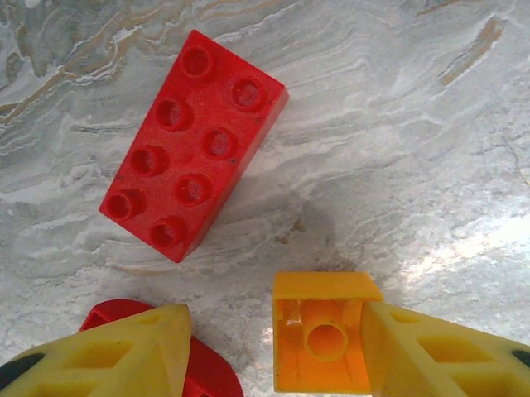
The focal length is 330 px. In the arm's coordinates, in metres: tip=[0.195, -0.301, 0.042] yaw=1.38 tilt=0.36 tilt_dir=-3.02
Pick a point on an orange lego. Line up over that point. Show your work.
Orange lego: pixel (323, 343)
Spot straight below the gripper: (275, 314)
Offset right in the image ≈ 0.014 m
Offset up in the image ≈ -0.006 m
Image right, in the arm's axes = (cos(yaw), sin(yaw)) = (cos(1.38), sin(1.38)) = (0.190, 0.982)
Image up, in the arm's axes = (-sin(yaw), cos(yaw)) = (-0.982, 0.190)
Move = offset right * image right + offset up * image up = 0.014 * (0.190, 0.982) + (-0.006) * (-0.982, 0.190) = (0.009, 0.013) m
Target = tip + move = (0.195, -0.301) + (0.009, 0.013) = (0.204, -0.288) m
Distance to move = sqrt(0.009^2 + 0.013^2) = 0.016 m
Lined up before moving (within 0.02 m)? 0.016 < 0.02, so yes
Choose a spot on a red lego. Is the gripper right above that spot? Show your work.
Red lego: pixel (192, 145)
Spot straight below the gripper: (275, 314)
Offset right in the image ≈ -0.024 m
Offset up in the image ≈ 0.050 m
Image right, in the arm's axes = (cos(yaw), sin(yaw)) = (cos(1.38), sin(1.38)) = (0.190, 0.982)
Image up, in the arm's axes = (-sin(yaw), cos(yaw)) = (-0.982, 0.190)
Move = offset right * image right + offset up * image up = -0.024 * (0.190, 0.982) + 0.050 * (-0.982, 0.190) = (-0.054, -0.014) m
Target = tip + move = (0.195, -0.301) + (-0.054, -0.014) = (0.141, -0.315) m
Distance to move = sqrt((-0.054)^2 + (-0.014)^2) = 0.056 m
Lined up (within 0.02 m)? 0.056 >= 0.02, so no
